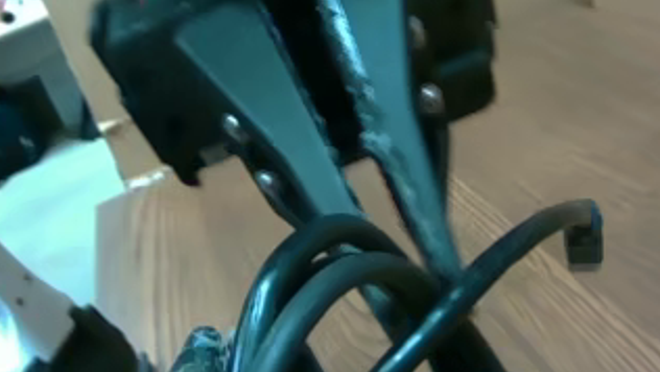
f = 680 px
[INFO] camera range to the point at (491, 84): 19.3 centimetres
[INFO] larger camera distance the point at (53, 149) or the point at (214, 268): The point at (53, 149)
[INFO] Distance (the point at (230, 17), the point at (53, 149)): 357.3 centimetres
